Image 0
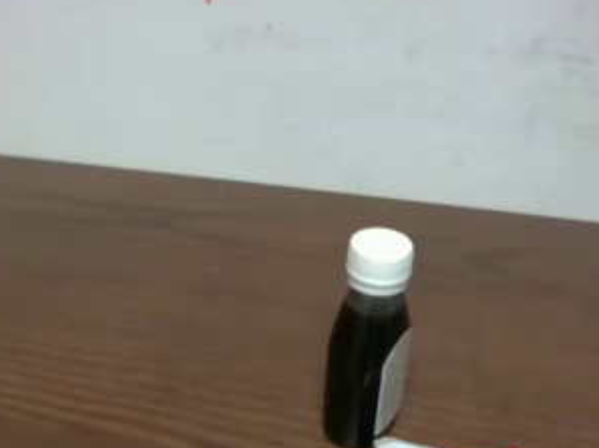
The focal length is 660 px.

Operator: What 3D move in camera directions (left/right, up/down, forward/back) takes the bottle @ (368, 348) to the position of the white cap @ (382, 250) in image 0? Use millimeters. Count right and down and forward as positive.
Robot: [+5, -46, -16]
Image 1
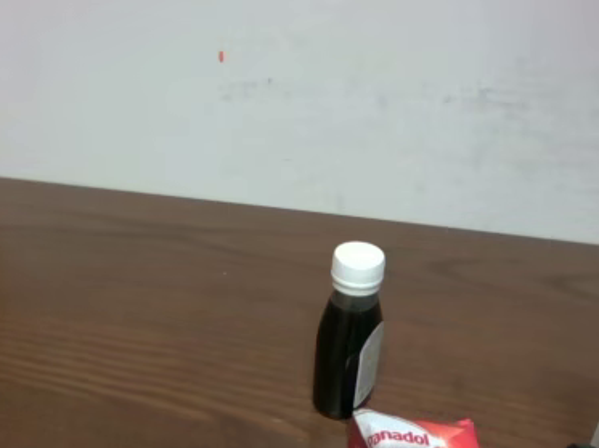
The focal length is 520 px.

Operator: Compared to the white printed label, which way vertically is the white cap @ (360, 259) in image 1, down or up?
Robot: up
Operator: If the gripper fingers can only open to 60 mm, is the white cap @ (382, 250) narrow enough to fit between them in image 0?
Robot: Yes.
